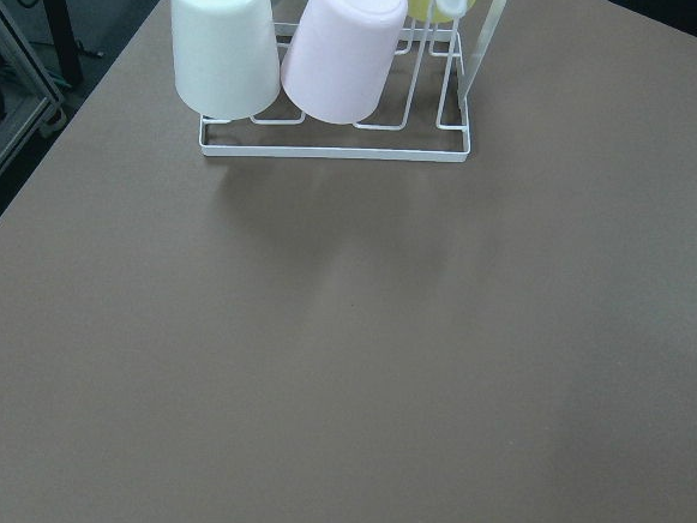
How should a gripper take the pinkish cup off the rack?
Grip it gently around its sides and draw it slowly off the rack without bumping the cup beside it.
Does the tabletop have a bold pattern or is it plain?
Plain, with no bold pattern
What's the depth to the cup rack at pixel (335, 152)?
47.4 centimetres
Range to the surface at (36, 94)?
125.9 centimetres
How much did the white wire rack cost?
The photo can't tell us its price
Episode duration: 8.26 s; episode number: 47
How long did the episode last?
The episode lasted 8.26 s.
